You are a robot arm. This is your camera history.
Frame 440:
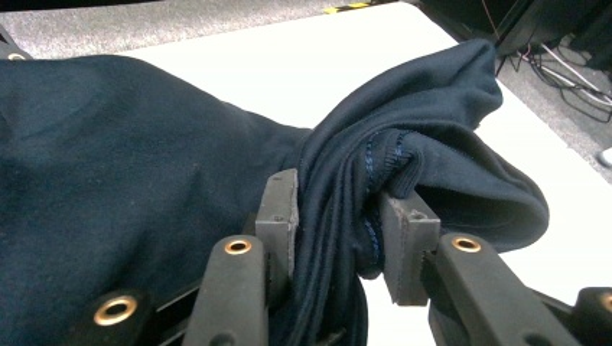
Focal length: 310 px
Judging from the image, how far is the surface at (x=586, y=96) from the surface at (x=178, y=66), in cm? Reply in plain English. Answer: It's about 185.3 cm.
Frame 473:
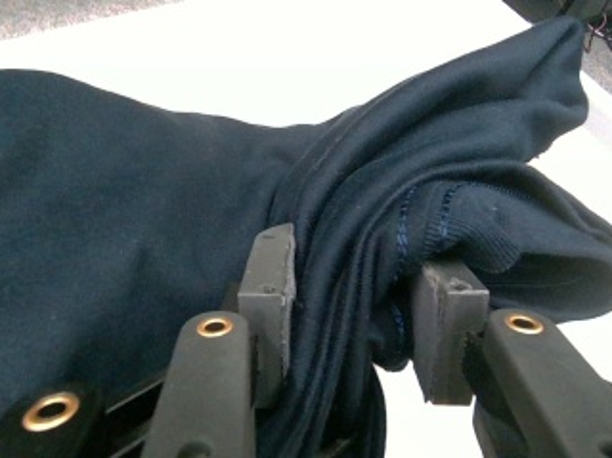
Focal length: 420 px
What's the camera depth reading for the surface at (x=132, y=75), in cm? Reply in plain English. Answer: I'd say 26.8 cm.
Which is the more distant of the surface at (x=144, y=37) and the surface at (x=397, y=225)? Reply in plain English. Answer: The surface at (x=144, y=37), it's more distant.
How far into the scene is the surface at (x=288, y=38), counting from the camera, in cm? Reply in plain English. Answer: The depth is 30.0 cm.
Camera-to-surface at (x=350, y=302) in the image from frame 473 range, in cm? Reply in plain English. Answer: About 8.1 cm from the camera.
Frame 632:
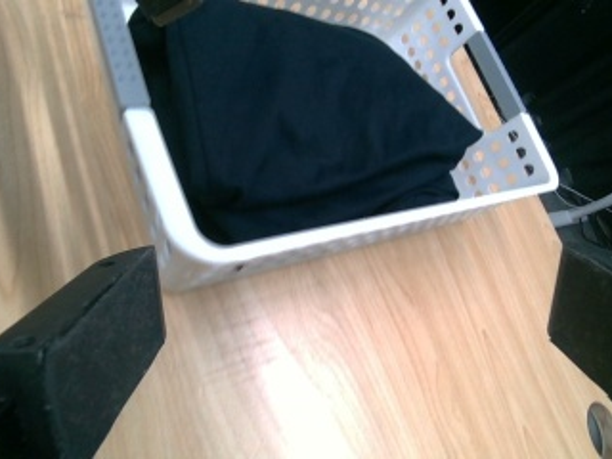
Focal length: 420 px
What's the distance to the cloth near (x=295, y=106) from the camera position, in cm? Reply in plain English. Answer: 24.5 cm from the camera.
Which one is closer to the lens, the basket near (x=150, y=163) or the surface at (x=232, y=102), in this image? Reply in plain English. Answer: The basket near (x=150, y=163) is in front.
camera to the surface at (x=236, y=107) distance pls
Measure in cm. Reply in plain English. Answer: 21.5 cm from the camera.
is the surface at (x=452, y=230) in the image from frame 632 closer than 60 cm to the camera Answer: yes
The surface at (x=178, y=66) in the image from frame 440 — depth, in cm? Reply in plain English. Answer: About 30.0 cm from the camera.
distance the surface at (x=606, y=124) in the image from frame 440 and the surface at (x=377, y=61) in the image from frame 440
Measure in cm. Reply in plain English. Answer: It's about 161.5 cm.
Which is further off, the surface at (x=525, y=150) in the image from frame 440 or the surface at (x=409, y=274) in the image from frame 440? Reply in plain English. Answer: Looks like the surface at (x=525, y=150) in the image from frame 440.
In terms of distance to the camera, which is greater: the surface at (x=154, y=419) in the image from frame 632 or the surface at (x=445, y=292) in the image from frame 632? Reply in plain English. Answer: The surface at (x=445, y=292) in the image from frame 632, it's more distant.
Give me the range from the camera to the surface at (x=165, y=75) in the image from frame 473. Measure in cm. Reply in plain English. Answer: The surface at (x=165, y=75) in the image from frame 473 sits about 27.1 cm away.
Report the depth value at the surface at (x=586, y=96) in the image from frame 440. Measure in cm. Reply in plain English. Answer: The depth is 145.0 cm.
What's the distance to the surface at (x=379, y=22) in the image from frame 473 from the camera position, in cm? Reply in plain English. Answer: The depth is 31.4 cm.
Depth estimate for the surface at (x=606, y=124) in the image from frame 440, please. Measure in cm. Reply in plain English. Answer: Depth: 137.0 cm.
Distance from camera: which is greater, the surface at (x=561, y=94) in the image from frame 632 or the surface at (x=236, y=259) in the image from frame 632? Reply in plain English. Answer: The surface at (x=561, y=94) in the image from frame 632 is deeper.
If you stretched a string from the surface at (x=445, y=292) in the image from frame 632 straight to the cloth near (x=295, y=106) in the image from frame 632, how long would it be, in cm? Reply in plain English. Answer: It comes to 18.6 cm.
